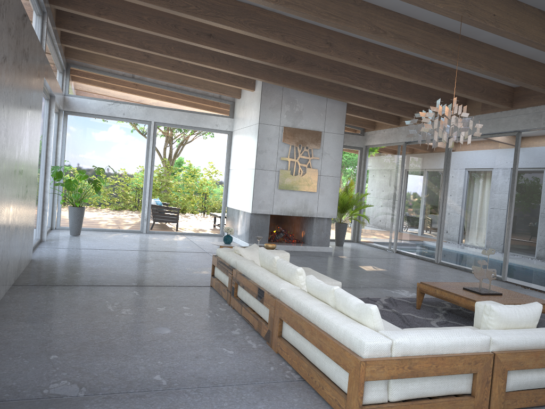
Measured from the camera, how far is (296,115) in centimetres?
1025

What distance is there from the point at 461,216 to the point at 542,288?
2098mm

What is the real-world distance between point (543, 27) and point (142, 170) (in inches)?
339

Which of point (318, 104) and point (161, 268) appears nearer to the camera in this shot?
point (161, 268)

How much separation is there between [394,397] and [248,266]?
2394mm

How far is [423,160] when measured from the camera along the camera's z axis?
11.0m

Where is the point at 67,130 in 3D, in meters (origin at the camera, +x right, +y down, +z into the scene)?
(-4.64, -1.67, 10.67)

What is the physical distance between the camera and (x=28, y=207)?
245 inches

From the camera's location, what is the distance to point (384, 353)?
277cm

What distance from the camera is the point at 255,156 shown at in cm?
1003

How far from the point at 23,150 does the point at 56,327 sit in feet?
7.96

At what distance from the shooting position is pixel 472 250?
941cm

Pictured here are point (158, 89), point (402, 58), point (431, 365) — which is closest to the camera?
point (431, 365)

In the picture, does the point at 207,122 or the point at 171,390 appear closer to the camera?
the point at 171,390

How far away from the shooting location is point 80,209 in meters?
9.75

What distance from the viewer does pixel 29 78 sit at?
5.57 meters

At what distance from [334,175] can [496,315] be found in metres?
7.52

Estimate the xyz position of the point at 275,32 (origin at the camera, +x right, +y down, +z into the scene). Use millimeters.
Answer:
(51, -2506, 6890)

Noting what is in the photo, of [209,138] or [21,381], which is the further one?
[209,138]

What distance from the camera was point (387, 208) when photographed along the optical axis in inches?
477

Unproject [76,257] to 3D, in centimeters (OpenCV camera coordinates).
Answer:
(-308, 83, 742)

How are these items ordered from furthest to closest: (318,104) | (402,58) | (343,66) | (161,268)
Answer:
(318,104), (343,66), (402,58), (161,268)

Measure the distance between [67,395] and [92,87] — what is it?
9276 millimetres
